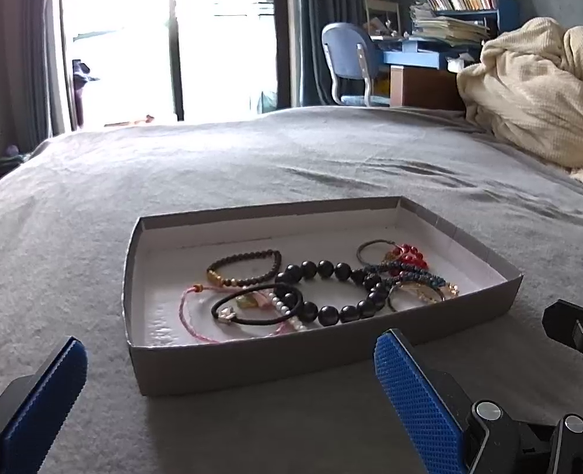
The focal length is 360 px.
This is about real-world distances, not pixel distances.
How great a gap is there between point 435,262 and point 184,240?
0.815 feet

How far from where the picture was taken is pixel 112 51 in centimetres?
236.2

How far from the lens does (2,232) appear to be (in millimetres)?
335

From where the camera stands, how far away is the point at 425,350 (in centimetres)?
22.4

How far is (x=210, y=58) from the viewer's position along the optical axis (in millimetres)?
2478

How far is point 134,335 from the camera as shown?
189 millimetres

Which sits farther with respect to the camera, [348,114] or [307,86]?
[307,86]

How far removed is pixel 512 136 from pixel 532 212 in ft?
2.208

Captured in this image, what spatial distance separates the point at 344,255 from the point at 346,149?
45.9 centimetres

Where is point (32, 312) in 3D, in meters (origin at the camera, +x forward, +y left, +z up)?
(0.224, 0.200, -0.060)

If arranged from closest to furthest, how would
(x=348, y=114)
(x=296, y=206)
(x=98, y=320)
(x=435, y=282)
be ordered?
(x=98, y=320) < (x=435, y=282) < (x=296, y=206) < (x=348, y=114)

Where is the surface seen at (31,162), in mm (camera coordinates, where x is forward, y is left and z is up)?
(654, 587, 175)

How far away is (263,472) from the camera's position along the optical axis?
0.140 m

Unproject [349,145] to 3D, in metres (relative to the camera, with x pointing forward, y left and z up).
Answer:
(0.771, -0.132, 0.199)

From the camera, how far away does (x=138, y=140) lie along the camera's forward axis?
814 mm

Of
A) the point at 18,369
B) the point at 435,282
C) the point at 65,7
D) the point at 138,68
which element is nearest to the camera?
the point at 18,369

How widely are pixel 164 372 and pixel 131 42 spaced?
2.955m

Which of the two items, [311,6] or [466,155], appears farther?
[311,6]

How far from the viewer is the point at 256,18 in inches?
92.85

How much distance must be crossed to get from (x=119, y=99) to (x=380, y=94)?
2.095m

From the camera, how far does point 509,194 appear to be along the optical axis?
0.556 metres

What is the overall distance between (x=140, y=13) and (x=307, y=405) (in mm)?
2975

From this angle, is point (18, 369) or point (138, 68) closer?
point (18, 369)
